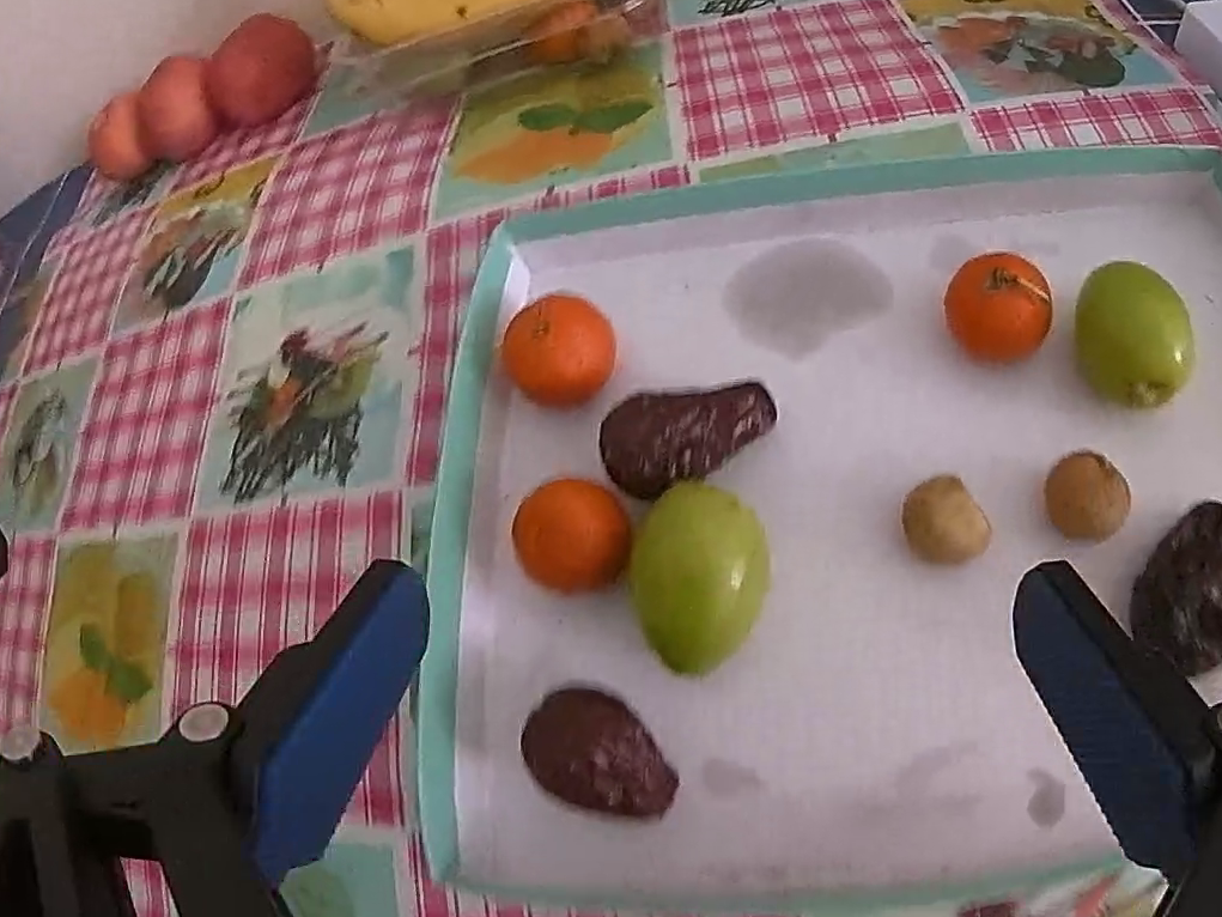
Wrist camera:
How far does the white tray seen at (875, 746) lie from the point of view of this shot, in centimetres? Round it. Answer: About 18 centimetres from the camera.
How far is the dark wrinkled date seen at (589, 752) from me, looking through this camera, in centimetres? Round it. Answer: Estimated at 17 centimetres.
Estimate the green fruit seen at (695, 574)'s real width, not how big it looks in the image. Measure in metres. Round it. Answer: Approximately 0.04 metres.
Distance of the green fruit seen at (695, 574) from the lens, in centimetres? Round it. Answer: Roughly 19 centimetres from the viewpoint.
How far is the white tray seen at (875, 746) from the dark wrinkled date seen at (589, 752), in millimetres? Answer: Close to 79 millimetres.
